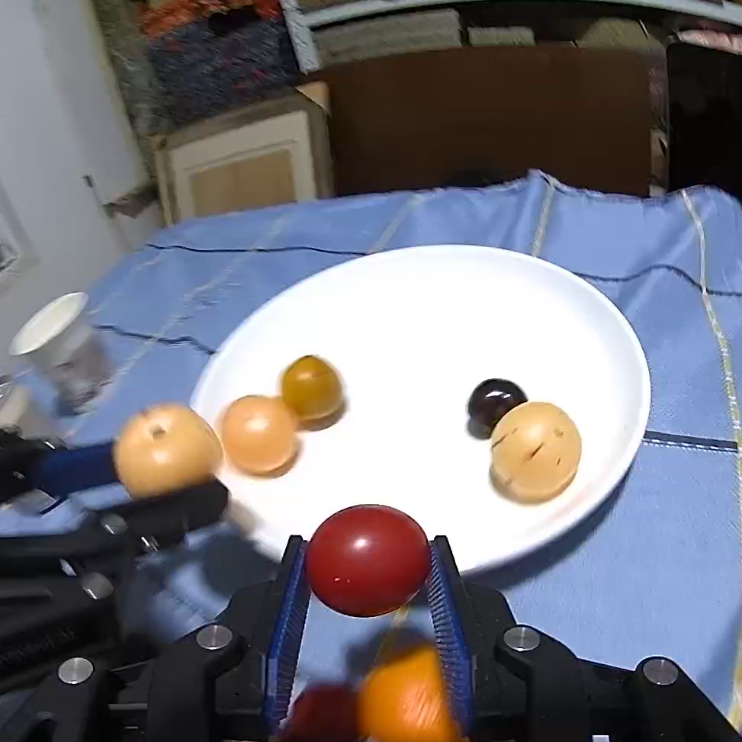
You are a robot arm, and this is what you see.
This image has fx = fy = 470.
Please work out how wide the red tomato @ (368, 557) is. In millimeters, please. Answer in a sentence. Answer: That'd be about 30 mm.
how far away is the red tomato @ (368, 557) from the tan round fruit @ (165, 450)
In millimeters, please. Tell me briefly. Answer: roughly 86 mm
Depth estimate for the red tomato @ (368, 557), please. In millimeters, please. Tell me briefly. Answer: Somewhere near 106 mm.
